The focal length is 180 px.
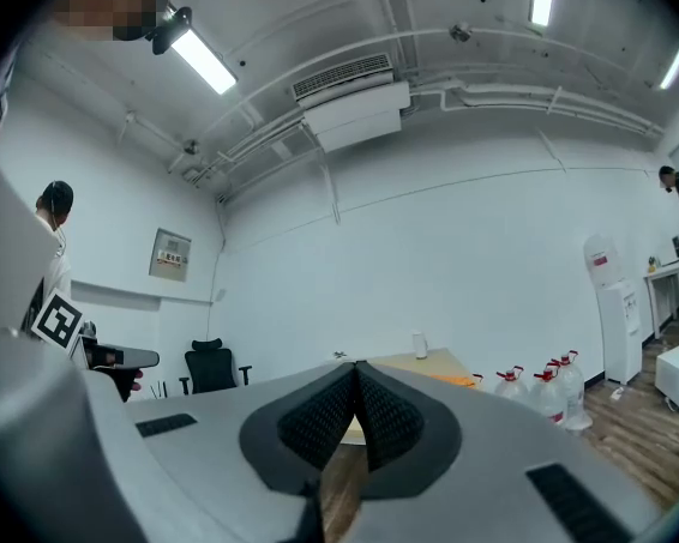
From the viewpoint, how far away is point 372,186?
1.686 meters

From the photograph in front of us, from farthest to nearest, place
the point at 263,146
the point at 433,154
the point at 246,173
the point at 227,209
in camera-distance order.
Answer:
the point at 227,209 → the point at 246,173 → the point at 263,146 → the point at 433,154

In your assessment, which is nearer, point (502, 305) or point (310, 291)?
point (502, 305)

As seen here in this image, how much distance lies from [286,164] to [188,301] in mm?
1994

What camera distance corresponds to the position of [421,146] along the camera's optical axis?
158.7 centimetres

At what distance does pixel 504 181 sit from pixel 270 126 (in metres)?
2.407

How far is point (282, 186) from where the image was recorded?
7.080ft

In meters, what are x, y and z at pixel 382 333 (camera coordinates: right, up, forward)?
(0.335, -0.499, 1.373)

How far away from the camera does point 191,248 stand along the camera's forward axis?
1.909 meters

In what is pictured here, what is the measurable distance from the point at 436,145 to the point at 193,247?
3012mm

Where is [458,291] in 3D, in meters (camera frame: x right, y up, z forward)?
(0.910, -0.156, 1.215)

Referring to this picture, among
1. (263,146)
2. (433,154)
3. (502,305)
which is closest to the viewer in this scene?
(502,305)

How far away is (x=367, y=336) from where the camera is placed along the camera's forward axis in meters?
1.411

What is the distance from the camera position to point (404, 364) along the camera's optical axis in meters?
0.985

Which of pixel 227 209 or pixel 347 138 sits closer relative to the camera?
pixel 347 138

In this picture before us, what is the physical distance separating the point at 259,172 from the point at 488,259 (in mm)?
2883

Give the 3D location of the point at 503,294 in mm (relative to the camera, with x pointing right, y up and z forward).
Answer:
(1249, -173, 1074)

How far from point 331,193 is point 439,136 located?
136.3 cm

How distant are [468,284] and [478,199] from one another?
0.783 meters

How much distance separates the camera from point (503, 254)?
3.688 ft

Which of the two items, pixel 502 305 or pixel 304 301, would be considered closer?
pixel 502 305

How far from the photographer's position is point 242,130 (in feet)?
5.431

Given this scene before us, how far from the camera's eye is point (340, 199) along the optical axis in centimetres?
179.0
